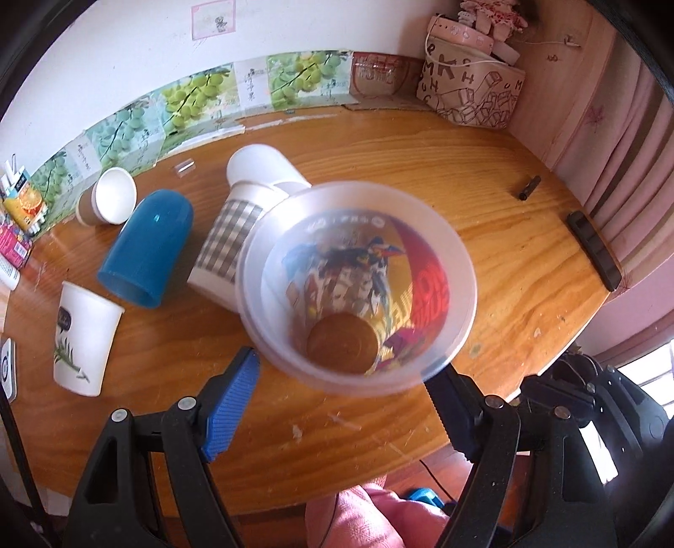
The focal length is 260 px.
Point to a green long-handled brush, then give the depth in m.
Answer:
Not in the image.
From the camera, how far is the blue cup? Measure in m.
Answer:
0.167
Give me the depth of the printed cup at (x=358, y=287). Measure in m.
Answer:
0.169
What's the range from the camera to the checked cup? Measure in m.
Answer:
0.160
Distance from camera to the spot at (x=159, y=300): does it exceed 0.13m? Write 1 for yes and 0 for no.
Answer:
1
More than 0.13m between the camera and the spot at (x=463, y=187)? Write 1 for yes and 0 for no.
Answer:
1
